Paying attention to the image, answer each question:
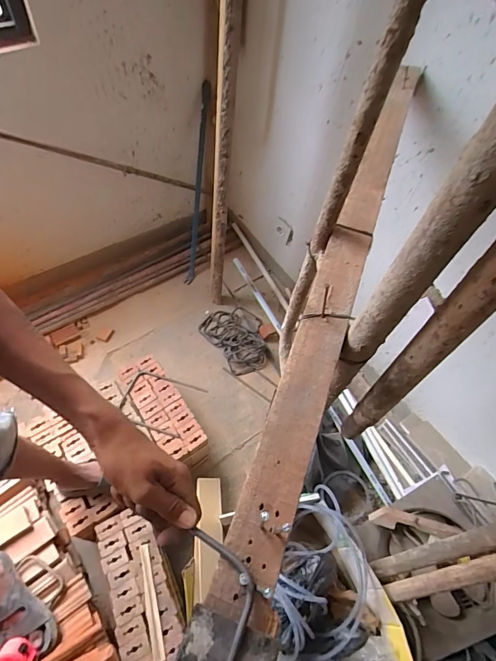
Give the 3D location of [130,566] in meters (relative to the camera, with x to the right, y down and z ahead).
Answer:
(-0.289, 0.582, 0.952)

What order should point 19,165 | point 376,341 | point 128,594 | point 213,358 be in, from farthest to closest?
point 213,358 > point 19,165 > point 128,594 > point 376,341

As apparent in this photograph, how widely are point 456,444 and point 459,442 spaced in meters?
0.012

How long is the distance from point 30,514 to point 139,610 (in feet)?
1.228

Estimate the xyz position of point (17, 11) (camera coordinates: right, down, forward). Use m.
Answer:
(-0.552, -0.762, 0.925)

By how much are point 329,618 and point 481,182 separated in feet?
3.682

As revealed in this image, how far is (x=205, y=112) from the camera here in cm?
136.8

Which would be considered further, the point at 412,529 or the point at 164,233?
the point at 164,233

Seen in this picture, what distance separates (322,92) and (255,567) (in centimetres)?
115.2

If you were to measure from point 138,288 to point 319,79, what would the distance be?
1.032 metres

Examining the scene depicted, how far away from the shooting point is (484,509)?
105.4cm

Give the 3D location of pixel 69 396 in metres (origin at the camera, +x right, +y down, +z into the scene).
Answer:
(-0.167, 0.062, 0.360)

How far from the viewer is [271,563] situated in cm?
36.4

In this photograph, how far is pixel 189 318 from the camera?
1.598m

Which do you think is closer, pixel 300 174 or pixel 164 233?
pixel 300 174

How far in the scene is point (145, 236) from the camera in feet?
5.592

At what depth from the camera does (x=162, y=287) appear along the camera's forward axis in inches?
65.82

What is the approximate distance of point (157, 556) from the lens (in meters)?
0.971

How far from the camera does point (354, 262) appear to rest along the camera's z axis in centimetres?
53.9

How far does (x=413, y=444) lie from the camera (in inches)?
50.34

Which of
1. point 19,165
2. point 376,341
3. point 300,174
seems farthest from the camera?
point 300,174

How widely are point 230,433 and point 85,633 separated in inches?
26.40

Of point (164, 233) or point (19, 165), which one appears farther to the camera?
point (164, 233)
